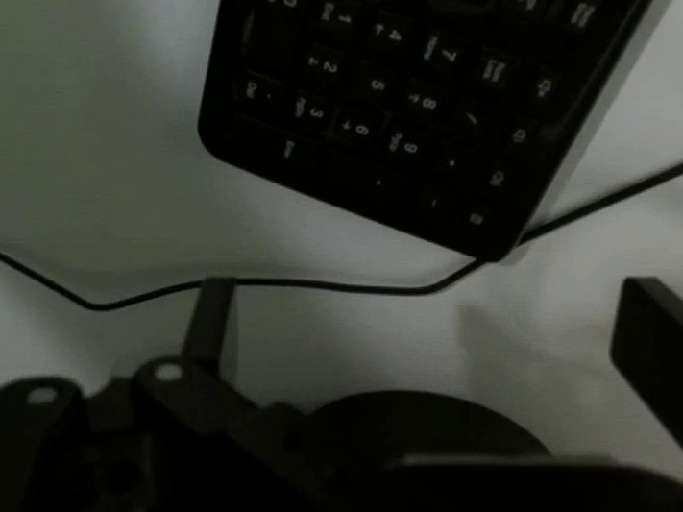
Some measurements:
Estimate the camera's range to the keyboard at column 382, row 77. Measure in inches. About 9.9 in from the camera.
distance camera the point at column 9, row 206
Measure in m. About 0.332 m from the camera.
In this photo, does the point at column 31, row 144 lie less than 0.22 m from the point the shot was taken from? No
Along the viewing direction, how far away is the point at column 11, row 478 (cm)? I'd estimate 8.8 cm.
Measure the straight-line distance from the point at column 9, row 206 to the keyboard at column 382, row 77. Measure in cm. ~19.8 cm
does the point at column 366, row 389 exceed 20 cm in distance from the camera Yes
